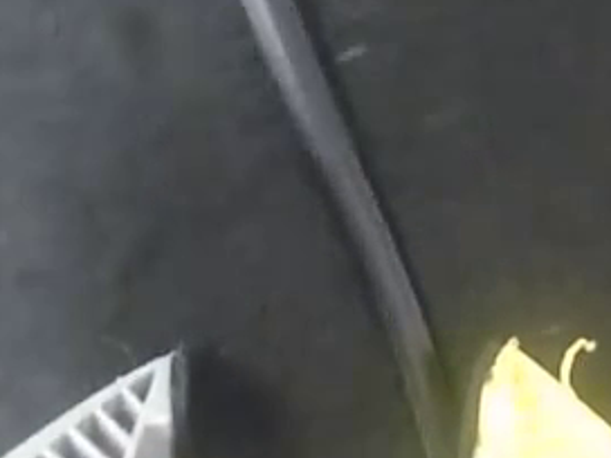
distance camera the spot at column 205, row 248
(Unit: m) 0.123
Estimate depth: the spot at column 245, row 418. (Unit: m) 0.125
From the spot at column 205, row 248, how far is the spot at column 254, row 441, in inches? 1.0
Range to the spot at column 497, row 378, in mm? 121
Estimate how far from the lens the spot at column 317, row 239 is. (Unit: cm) 12.4
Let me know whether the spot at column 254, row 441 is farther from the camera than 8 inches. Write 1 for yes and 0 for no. 0
